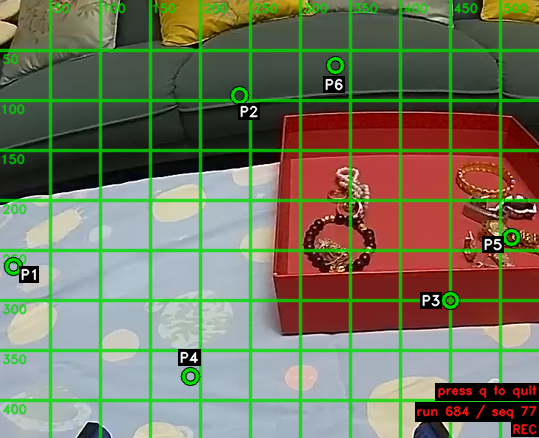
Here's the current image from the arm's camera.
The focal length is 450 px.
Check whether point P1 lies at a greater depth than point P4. Yep
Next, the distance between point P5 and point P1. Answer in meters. About 0.436 meters.
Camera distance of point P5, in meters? Depth: 0.313 meters.
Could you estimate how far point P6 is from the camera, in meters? Somewhere near 0.895 meters.
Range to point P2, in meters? Maybe 0.911 meters.
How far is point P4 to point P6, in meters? 0.787 meters
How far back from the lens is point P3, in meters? Point P3 sits about 0.245 meters away.
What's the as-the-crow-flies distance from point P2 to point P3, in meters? About 0.751 meters.
